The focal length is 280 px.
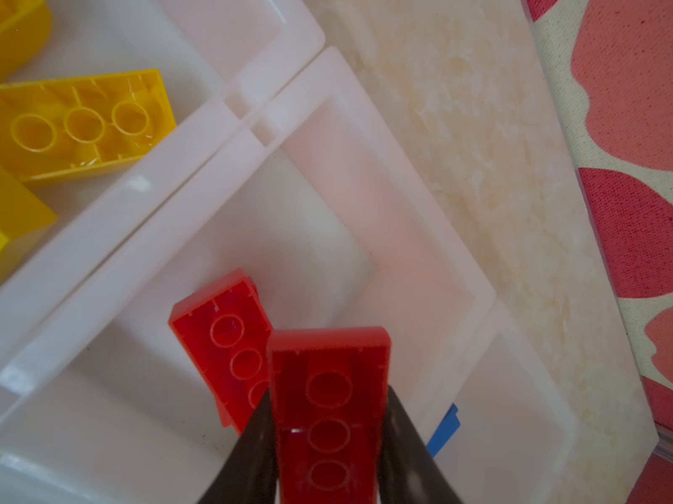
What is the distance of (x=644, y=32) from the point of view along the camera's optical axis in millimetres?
225

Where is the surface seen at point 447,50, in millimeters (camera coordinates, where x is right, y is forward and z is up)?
(80, 203, 137)

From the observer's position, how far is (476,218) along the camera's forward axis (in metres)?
0.234

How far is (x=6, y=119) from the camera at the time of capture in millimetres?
97

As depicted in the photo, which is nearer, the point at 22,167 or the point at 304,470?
the point at 304,470

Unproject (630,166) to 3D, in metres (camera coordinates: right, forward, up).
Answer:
(0.288, 0.286, 0.079)

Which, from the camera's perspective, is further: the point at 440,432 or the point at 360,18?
the point at 440,432

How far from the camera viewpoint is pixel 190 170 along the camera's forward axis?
0.074 m

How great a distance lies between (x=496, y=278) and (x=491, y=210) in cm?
5.6

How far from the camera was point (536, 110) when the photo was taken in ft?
0.821

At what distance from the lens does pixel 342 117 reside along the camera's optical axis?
3.68 inches

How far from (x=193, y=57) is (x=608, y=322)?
1.533ft

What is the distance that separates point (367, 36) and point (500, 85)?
12.4 centimetres

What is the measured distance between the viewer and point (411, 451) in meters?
0.068

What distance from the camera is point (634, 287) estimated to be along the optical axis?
36.3cm

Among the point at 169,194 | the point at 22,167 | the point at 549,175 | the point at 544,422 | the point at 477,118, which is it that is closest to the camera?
the point at 169,194

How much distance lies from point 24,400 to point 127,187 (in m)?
0.053

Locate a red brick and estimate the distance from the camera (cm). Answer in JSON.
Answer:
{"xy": [329, 362], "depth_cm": 7.1}
